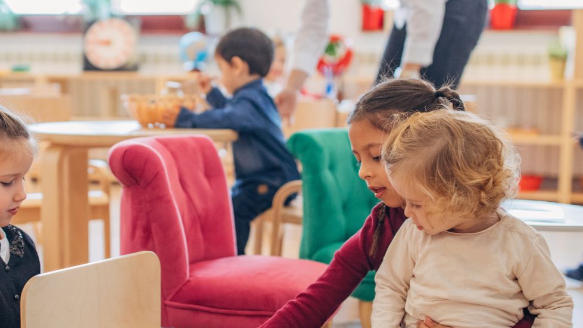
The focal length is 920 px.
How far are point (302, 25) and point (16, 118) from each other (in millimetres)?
1542

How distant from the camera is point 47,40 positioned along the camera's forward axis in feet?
21.7

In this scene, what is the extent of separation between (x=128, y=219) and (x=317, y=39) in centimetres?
122

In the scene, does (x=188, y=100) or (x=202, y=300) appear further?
(x=188, y=100)

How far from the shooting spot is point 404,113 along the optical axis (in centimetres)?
162

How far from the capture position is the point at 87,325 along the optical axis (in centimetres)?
153

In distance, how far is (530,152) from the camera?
6.12m

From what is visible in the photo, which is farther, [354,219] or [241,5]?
[241,5]

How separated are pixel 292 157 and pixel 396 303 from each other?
4.83 feet

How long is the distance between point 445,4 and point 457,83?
0.82ft

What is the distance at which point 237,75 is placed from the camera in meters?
2.98

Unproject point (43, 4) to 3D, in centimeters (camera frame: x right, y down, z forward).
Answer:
(-180, -116, 667)

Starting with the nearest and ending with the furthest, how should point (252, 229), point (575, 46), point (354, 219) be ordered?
point (354, 219) → point (252, 229) → point (575, 46)

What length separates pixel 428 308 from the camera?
1.59 metres

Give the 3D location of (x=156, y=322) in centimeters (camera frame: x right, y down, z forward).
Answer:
(-25, 30, 172)

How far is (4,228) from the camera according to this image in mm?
1719

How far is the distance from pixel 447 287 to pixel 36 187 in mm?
3215

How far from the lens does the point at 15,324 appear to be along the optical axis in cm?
160

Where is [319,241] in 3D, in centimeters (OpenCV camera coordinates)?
(7, 20, 242)

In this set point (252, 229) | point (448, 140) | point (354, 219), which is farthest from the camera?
point (252, 229)

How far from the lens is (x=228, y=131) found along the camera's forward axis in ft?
8.84

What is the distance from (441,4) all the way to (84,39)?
13.4 ft

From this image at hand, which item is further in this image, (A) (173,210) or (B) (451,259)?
(A) (173,210)
